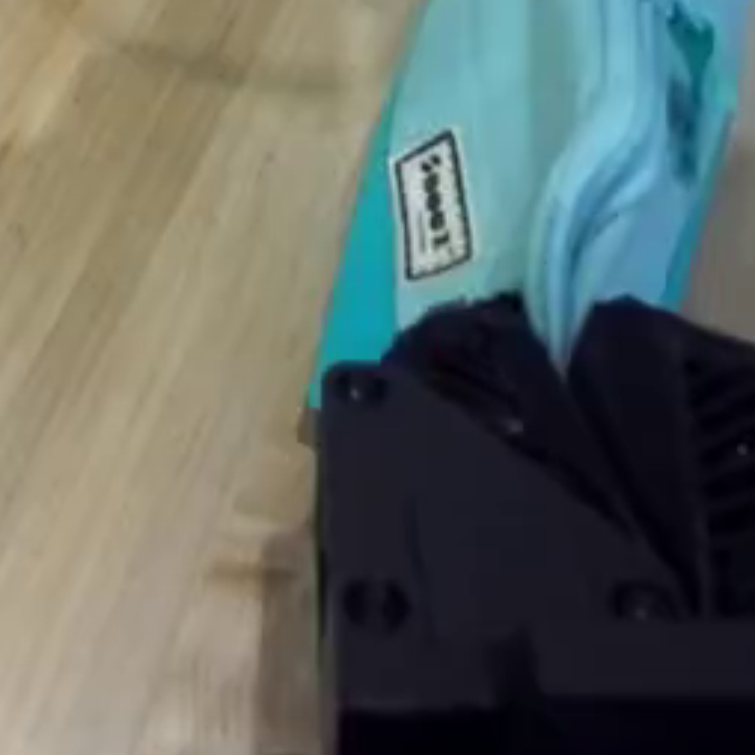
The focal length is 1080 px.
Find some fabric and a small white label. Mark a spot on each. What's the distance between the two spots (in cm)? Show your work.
Fabric: pixel (551, 135), depth ≈ 20.6 cm
Small white label: pixel (432, 185), depth ≈ 22.3 cm
Difference across the image ≈ 2.2 cm
Depth difference = 22.3 - 20.6 = 1.7 cm
Distance = √(difference across the image² + depth difference²) = √(2.2² + 1.7²) = 2.8 cm
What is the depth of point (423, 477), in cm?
12.4
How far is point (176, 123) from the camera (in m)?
0.307
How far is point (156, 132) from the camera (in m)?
0.305
